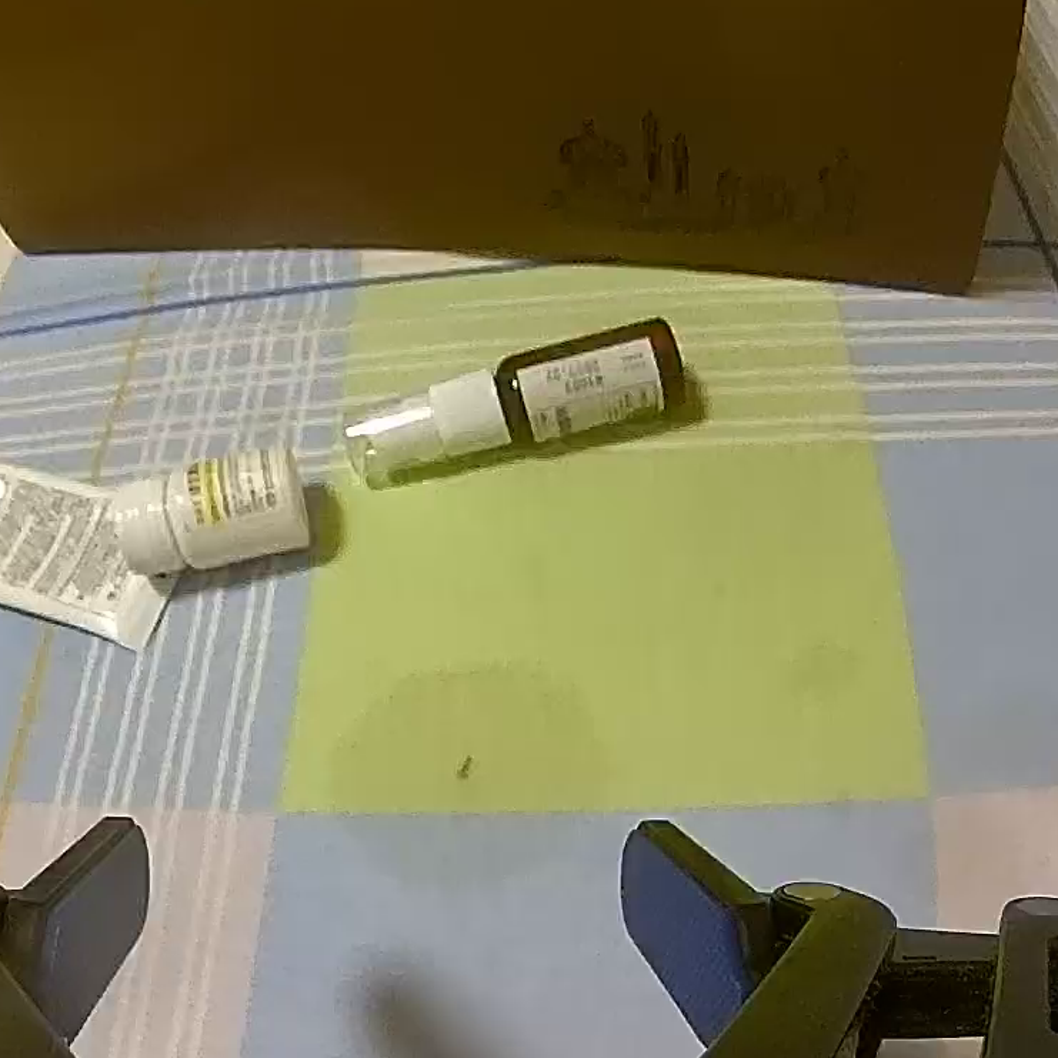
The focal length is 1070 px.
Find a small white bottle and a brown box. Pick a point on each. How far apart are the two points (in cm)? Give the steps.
Small white bottle: pixel (233, 507), depth ~ 26.6 cm
Brown box: pixel (511, 56), depth ~ 25.8 cm
Gap in the image plane ~ 14.0 cm
Depth gap = 26.6 - 25.8 = 0.8 cm
Total distance = sqrt(gap in the image plane**2 + depth gap**2) = sqrt(14.0**2 + 0.8**2) = 14.0 cm
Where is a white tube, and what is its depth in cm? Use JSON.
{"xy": [27, 540], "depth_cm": 30.1}
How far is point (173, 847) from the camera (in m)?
0.248
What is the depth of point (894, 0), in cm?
20.5
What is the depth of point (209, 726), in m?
0.263
